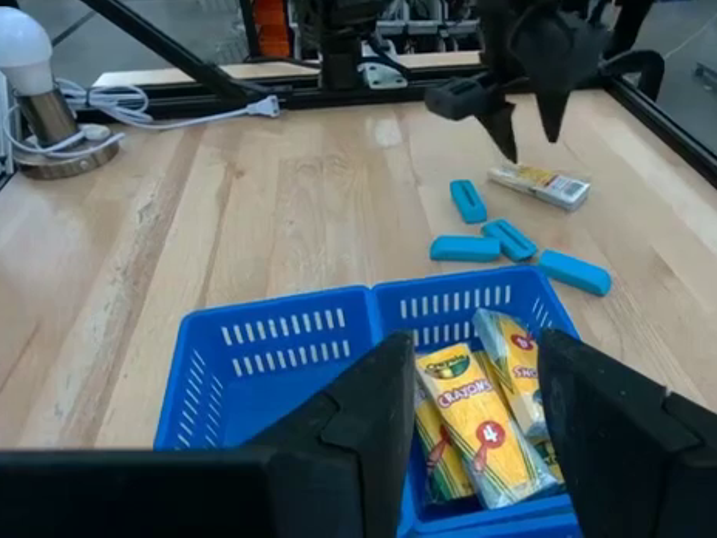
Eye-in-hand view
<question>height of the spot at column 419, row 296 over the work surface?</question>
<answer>1.8 in</answer>
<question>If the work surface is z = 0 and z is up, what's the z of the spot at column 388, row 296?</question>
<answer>2.0 in</answer>
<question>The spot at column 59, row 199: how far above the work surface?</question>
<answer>0.0 in</answer>
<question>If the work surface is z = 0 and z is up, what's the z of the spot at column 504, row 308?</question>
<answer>1.1 in</answer>
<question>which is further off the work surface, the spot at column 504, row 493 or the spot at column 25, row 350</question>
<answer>The spot at column 504, row 493</answer>
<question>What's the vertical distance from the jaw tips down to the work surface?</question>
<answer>7.4 in</answer>
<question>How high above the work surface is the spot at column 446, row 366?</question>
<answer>1.6 in</answer>
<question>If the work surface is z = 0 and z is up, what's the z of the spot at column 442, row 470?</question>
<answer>0.8 in</answer>
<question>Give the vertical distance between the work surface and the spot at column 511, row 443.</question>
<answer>1.5 in</answer>
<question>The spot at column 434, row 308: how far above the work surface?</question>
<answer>1.4 in</answer>
